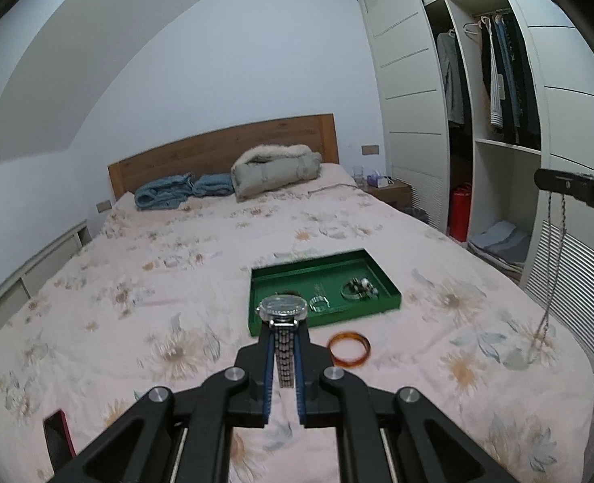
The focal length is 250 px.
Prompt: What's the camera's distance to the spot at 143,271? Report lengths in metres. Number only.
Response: 0.758

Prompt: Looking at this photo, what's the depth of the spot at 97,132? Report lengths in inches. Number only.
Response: 57.5

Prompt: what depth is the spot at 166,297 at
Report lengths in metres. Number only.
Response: 0.587

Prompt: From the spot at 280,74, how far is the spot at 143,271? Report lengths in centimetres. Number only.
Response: 171.0

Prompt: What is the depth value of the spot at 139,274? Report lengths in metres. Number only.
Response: 0.742

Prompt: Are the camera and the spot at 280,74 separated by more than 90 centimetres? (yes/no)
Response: yes

